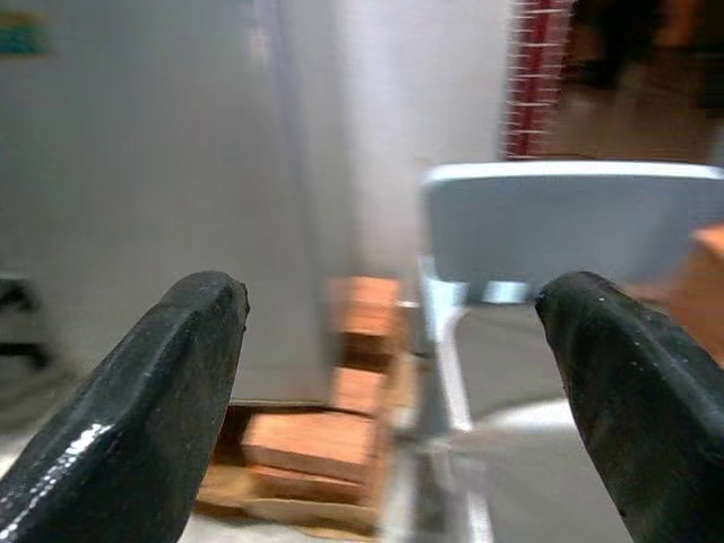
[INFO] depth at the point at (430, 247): 25 inches
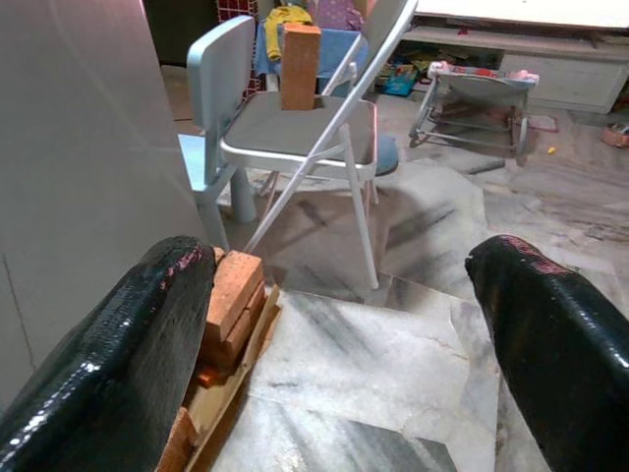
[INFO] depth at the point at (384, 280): 46 inches
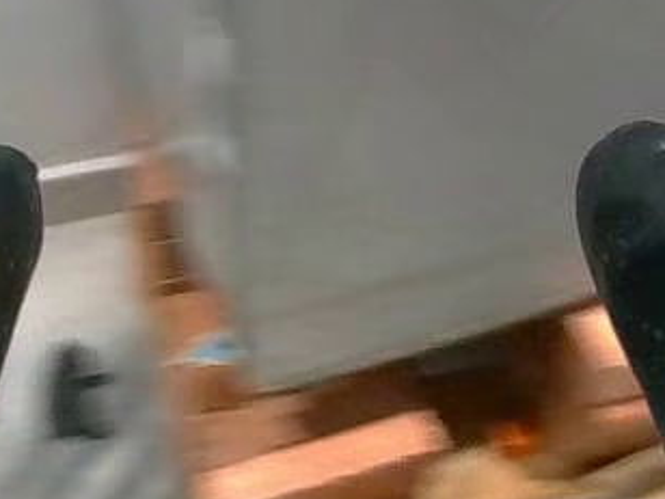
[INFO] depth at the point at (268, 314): 28 inches
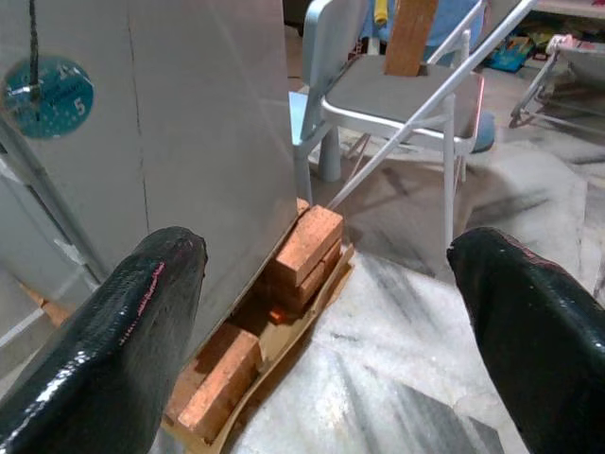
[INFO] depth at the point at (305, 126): 40 inches
